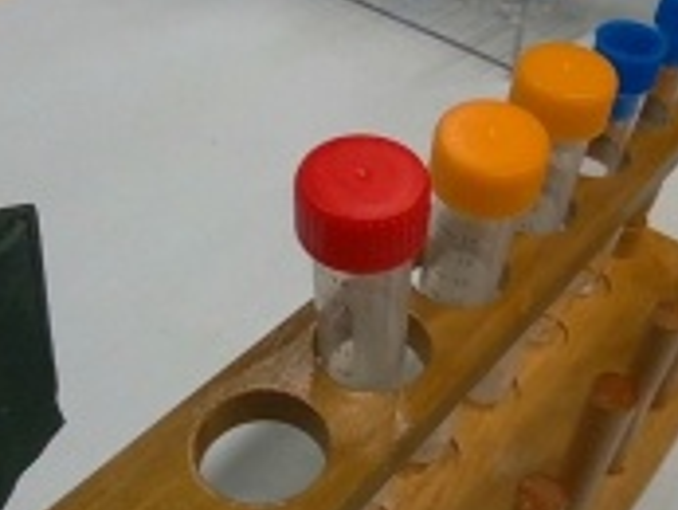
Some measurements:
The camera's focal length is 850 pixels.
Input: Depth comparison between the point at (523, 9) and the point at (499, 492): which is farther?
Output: The point at (523, 9).
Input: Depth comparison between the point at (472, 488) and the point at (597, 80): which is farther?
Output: The point at (472, 488).
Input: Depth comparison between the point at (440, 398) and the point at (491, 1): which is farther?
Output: The point at (491, 1).
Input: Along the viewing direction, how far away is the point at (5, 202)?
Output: About 323 millimeters.
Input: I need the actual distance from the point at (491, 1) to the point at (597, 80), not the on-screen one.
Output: About 254 millimeters.
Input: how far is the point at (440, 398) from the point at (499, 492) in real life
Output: About 77 millimeters.
